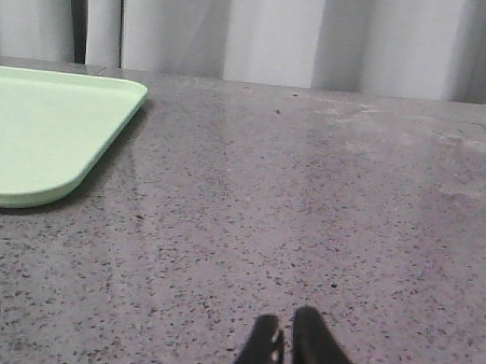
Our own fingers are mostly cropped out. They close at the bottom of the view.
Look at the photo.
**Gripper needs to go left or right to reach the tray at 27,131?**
Left.

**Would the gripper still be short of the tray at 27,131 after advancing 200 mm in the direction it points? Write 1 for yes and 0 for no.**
1

